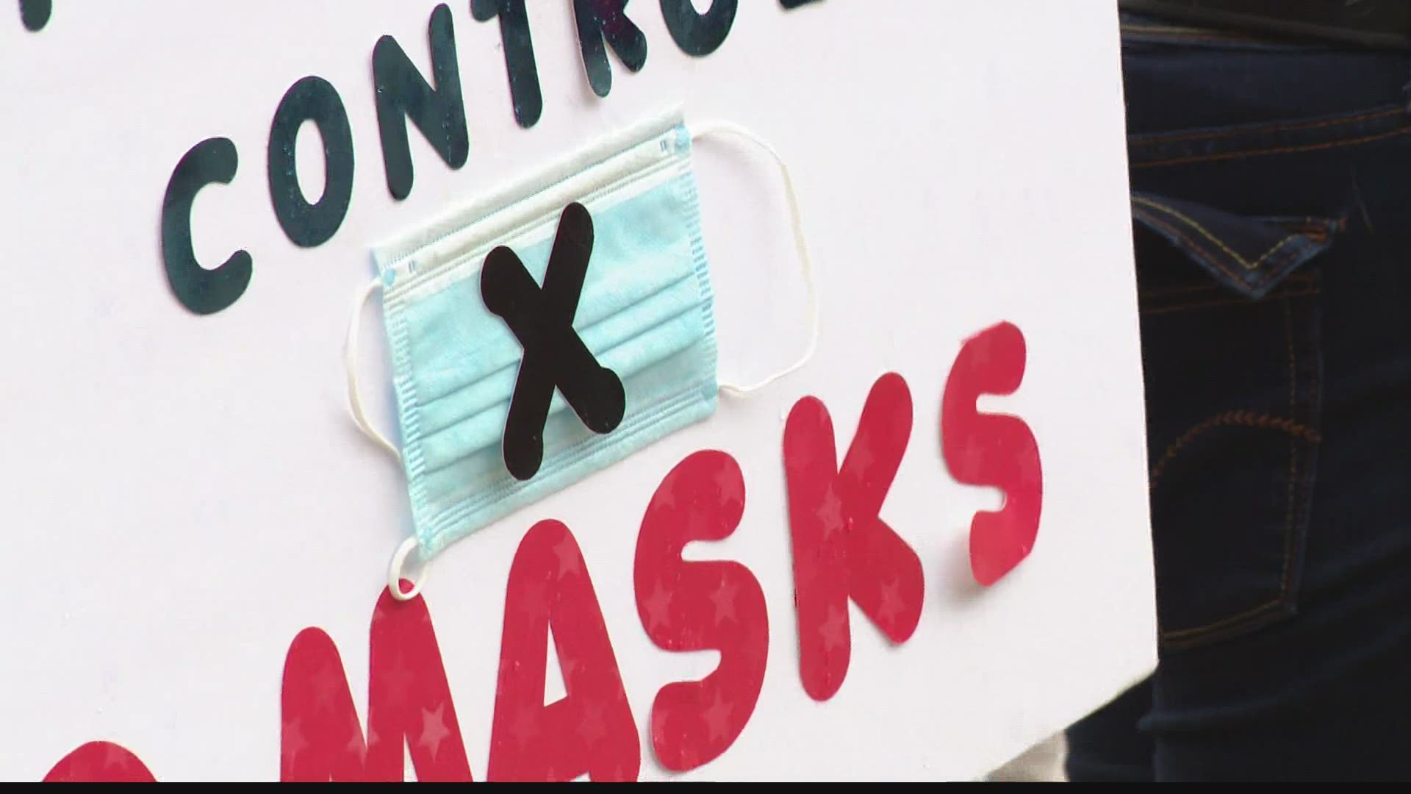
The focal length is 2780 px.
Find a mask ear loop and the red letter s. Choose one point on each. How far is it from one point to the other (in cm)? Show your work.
Mask ear loop: at (377, 440), depth ≈ 86.3 cm
Red letter s: at (700, 609), depth ≈ 96.5 cm
Offset across the image ≈ 11.7 cm
Depth offset = 96.5 − 86.3 = 10.2 cm
Total distance = √(offset across the image² + depth offset²) = √(11.7² + 10.2²) = 15.5 cm
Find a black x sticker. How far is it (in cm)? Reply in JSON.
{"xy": [550, 343], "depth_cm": 89.8}
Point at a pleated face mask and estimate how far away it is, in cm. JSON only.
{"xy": [547, 332], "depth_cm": 89.7}
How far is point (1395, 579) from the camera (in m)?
1.302
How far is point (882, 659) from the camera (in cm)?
103.1
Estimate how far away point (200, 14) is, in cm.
81.4
